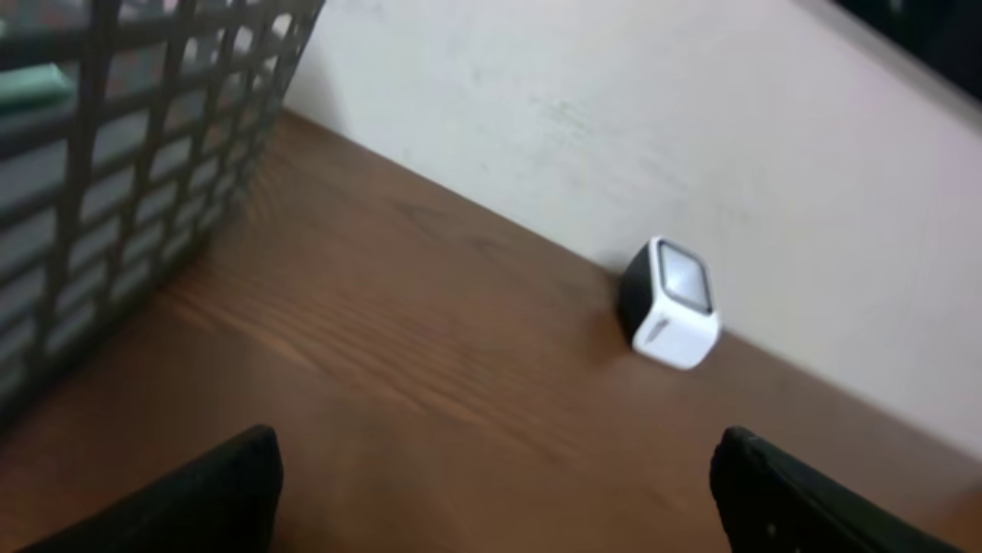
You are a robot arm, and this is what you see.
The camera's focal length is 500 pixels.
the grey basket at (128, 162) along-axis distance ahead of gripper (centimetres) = 10
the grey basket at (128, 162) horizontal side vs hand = left
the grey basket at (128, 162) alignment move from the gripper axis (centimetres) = left 12 / up 3
